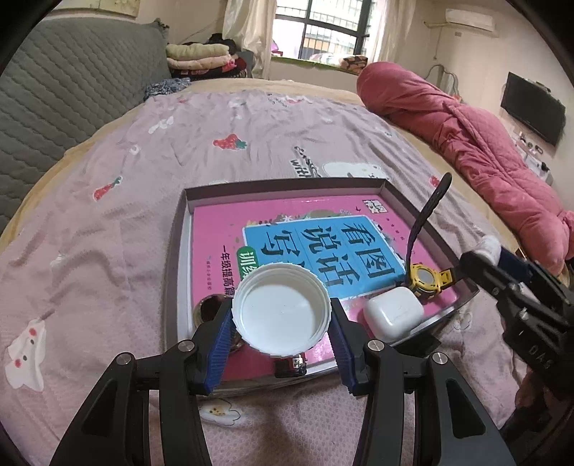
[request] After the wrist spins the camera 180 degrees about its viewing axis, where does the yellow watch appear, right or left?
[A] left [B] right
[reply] [A] left
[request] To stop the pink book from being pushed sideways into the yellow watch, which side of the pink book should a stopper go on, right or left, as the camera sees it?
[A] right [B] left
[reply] [A] right
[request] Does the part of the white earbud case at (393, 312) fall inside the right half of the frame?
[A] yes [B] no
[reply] [A] yes
